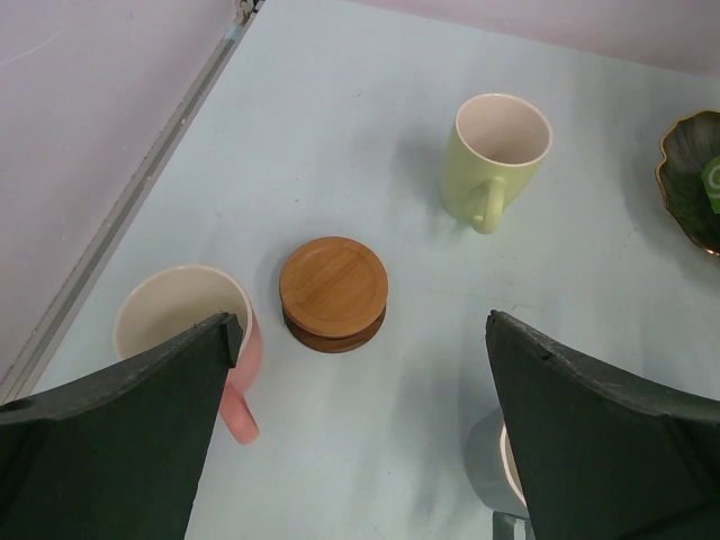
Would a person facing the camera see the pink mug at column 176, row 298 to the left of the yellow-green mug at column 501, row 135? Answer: No.
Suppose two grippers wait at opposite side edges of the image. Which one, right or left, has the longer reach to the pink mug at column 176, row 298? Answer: Right.
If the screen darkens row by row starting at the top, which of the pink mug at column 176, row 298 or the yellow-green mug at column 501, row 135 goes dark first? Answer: The yellow-green mug.
